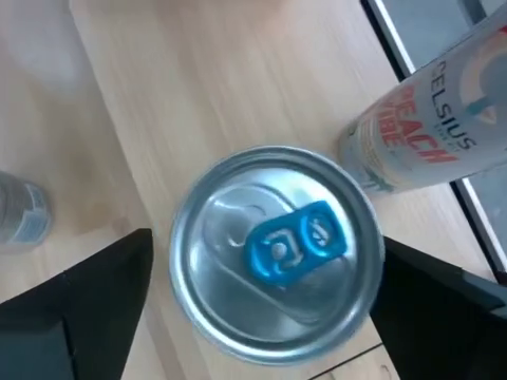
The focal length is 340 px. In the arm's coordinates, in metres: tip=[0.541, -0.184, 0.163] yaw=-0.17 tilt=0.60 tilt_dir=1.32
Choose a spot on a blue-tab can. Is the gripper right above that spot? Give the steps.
Blue-tab can: at (276, 248)
Going straight down, the gripper lands at: (259, 244)
Gap right in the picture ≈ 0.000 m
Gap up in the picture ≈ -0.003 m
Picture right, in the arm's axes = (cos(yaw), sin(yaw)) = (cos(-0.17), sin(-0.17)) = (0.986, -0.169)
Picture up, in the arm's axes = (-sin(yaw), cos(yaw)) = (0.169, 0.986)
Move = gap right * picture right + gap up * picture up = 0.000 * (0.986, -0.169) + (-0.003) * (0.169, 0.986) = (-0.001, -0.003) m
Goal = tip + move = (0.541, -0.184) + (-0.001, -0.003) = (0.540, -0.187) m
Length of the move = sqrt((-0.001)^2 + (-0.003)^2) = 0.003 m
Lined up (within 0.02 m)? 0.003 < 0.02, so yes
